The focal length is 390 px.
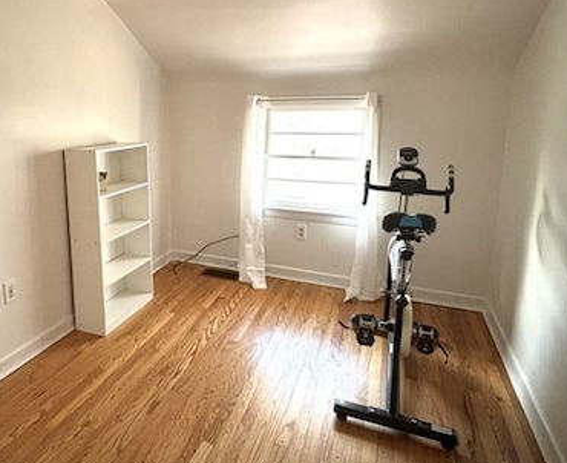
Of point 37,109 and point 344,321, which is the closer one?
point 37,109

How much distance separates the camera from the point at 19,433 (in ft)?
5.54

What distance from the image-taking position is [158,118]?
3.18 m

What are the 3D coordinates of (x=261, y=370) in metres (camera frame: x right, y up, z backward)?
(-0.16, -0.76, -2.31)

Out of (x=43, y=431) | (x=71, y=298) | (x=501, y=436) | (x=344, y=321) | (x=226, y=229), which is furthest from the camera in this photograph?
(x=226, y=229)

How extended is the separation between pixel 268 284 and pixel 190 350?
3.74 feet

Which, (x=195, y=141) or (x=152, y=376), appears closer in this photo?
(x=152, y=376)

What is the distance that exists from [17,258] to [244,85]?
2.14 meters

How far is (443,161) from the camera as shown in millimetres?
3009

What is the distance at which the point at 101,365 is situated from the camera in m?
2.17

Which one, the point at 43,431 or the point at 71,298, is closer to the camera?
the point at 43,431

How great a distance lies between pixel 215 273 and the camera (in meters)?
3.51

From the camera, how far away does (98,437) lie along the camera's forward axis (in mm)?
1729

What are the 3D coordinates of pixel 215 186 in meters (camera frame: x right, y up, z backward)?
(-0.65, 0.42, -3.46)

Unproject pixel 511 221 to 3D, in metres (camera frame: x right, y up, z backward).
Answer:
(1.36, 0.09, -2.69)

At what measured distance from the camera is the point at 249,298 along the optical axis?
3.16 m

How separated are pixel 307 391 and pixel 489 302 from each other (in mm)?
1621

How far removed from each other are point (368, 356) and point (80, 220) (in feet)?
6.33

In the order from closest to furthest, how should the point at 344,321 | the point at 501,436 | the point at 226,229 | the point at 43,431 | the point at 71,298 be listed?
the point at 43,431, the point at 501,436, the point at 71,298, the point at 344,321, the point at 226,229

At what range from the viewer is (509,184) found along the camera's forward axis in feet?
9.06

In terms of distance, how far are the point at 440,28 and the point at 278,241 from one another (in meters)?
1.96

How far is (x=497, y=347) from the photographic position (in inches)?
108

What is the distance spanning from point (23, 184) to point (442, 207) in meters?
2.81
